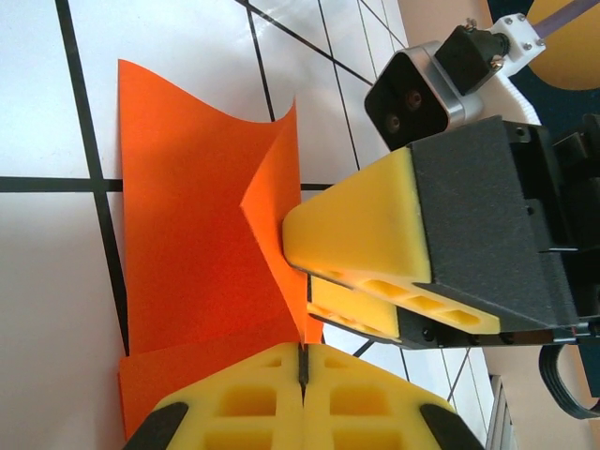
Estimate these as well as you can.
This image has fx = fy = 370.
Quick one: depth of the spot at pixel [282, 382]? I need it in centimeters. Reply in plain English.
7.1 cm or so.
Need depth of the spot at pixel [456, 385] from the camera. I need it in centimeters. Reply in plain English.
Looks like 37.0 cm.
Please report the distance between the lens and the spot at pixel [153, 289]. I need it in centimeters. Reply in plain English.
I'd say 11.6 cm.
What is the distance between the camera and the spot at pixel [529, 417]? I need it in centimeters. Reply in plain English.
The spot at pixel [529, 417] sits about 55.8 cm away.
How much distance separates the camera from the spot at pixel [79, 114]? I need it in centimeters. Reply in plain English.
10.8 cm, roughly.
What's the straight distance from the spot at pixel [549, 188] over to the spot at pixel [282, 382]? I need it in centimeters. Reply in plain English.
Looks like 9.5 cm.
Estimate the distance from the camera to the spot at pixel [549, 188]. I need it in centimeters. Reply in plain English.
Approximately 10.8 cm.
